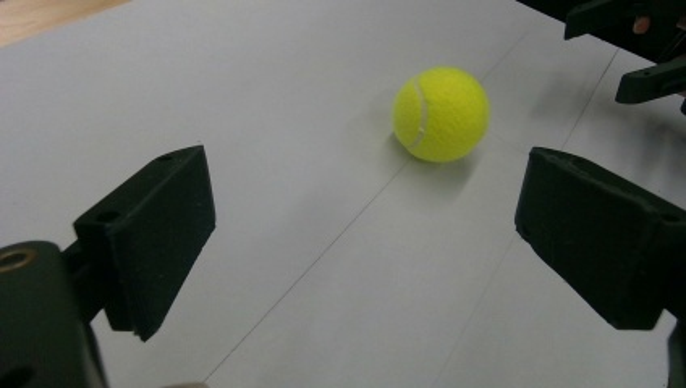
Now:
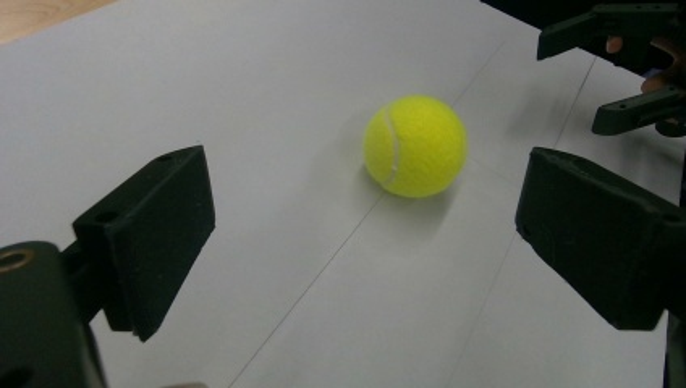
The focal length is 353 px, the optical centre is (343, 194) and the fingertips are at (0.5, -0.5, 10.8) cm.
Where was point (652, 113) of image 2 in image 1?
[675, 81]
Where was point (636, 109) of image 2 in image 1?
[660, 76]
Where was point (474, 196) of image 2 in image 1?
[495, 167]
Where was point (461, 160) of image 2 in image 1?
[484, 126]
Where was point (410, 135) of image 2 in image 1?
[437, 99]
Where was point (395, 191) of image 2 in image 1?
[421, 155]
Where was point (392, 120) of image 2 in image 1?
[420, 86]
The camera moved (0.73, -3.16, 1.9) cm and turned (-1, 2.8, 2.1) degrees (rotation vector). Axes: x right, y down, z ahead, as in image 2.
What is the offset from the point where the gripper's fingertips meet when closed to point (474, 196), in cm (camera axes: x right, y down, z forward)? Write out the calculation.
Match in image 1: (495, 167)
Lens distortion: small
Without the rotation = (495, 167) rotated by (1, -2.8, -2.1) degrees = (474, 156)
Shift in y = 156 - 196 = -40 px
Pixels from centre = 156 - 194 = -38 px
Depth = (focal length · move down - pixels from centre · move ahead) / shift = (353 · (-3.16) - (-38) · 1.9) / (-40) = (-1115.48 - (-72.2)) / (-40) = -1043.28 / (-40) = 26.1 cm
Right of the camera = (x - centre x) · depth / focal length = (474 - 343) · 26.1 / 353 = 9.7 cm
Down from the camera = (y - centre y) · depth / focal length = (196 - 194) · 26.1 / 353 = 0.1 cm
Offset = (right, down, depth) - fingertips = (9.7, 0.1, 26.1) - (0.5, -0.5, 10.8) = (9.2, 0.6, 15.3) cm
Would the fingertips close on that exact spot? no
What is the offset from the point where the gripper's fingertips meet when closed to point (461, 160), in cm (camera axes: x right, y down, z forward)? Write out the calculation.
Match in image 1: (484, 126)
Lens distortion: small
Without the rotation = (484, 126) rotated by (1, -2.8, -2.1) degrees = (462, 116)
Shift in y = 116 - 160 = -44 px
Pixels from centre = 116 - 194 = -78 px
Depth = (focal length · move down - pixels from centre · move ahead) / shift = (353 · (-3.16) - (-78) · 1.9) / (-44) = (-1115.48 - (-148.2)) / (-44) = -967.28 / (-44) = 22.0 cm
Right of the camera = (x - centre x) · depth / focal length = (461 - 343) · 22.0 / 353 = 7.4 cm
Down from the camera = (y - centre y) · depth / focal length = (160 - 194) · 22.0 / 353 = -2.1 cm
Offset = (right, down, depth) - fingertips = (7.4, -2.1, 22.0) - (0.5, -0.5, 10.8) = (6.9, -1.6, 11.2) cm
Would the fingertips close on that exact spot? no
